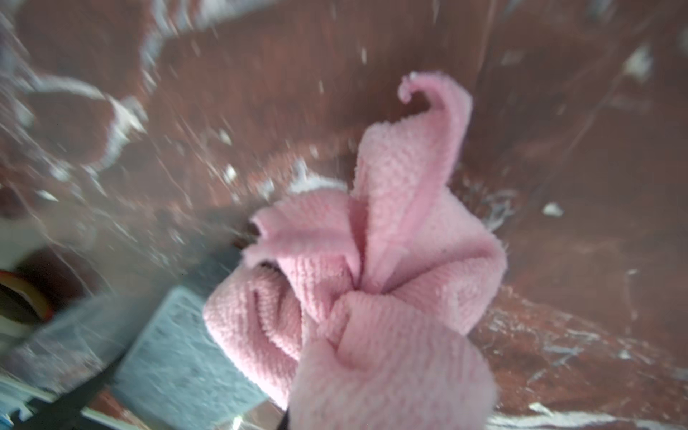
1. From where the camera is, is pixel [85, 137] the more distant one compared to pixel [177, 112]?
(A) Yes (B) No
A
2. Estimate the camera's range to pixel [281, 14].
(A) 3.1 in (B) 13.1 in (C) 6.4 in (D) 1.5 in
A
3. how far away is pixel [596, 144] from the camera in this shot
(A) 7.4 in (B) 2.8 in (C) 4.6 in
B
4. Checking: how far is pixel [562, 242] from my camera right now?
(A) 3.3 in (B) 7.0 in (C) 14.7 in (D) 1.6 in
A
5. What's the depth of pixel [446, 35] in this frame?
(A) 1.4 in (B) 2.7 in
B
